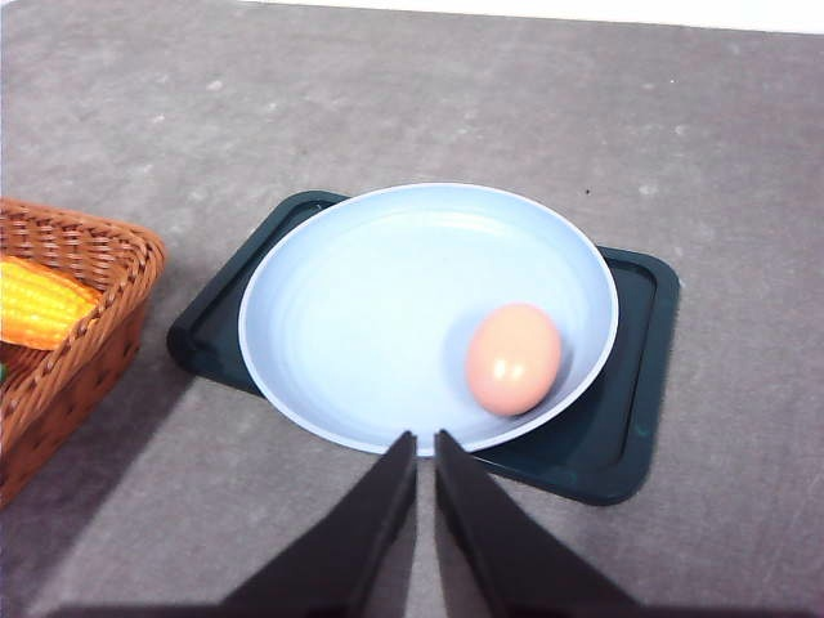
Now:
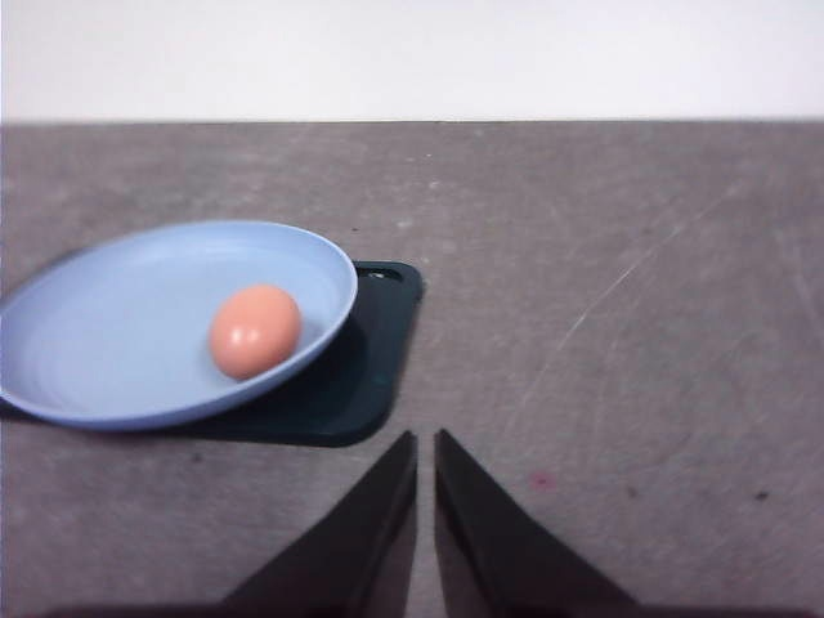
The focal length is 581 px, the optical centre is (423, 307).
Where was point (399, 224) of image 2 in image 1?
[642, 190]
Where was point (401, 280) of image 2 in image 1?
[653, 282]
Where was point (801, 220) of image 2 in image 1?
out of view
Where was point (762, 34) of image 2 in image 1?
out of view
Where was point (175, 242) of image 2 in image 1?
[404, 205]
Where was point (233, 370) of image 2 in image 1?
[493, 406]
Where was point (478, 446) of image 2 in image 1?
[757, 541]
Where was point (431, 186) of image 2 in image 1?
[678, 132]
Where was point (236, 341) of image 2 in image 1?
[499, 375]
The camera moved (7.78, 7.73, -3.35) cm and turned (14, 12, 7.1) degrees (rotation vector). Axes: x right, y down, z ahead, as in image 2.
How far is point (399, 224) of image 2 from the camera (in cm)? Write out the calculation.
Same point in image 1: (642, 190)
Lens distortion: small
Corrected for the turn = (642, 190) rotated by (-14, -12, -7.1) degrees = (502, 319)
Parallax in x = 502 − 399 = 103 px
Pixels from centre = 502 − 423 = 79 px
Depth = (focal length × move right − pixels from centre × move ahead) ÷ parallax = (581 × 7.78 − 79 × (-3.35)) ÷ 103 = (4520.18 − (-264.65)) ÷ 103 = 4784.83 ÷ 103 = 46.5 cm
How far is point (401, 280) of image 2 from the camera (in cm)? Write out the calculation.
Same point in image 1: (653, 282)
Lens distortion: small
Corrected for the turn = (653, 282) rotated by (-14, -12, -7.1) degrees = (527, 403)
Parallax in x = 527 − 401 = 126 px
Pixels from centre = 527 − 423 = 104 px
Depth = (focal length × move right − pixels from centre × move ahead) ÷ parallax = (581 × 7.78 − 104 × (-3.35)) ÷ 126 = (4520.18 − (-348.4)) ÷ 126 = 4868.58 ÷ 126 = 38.6 cm
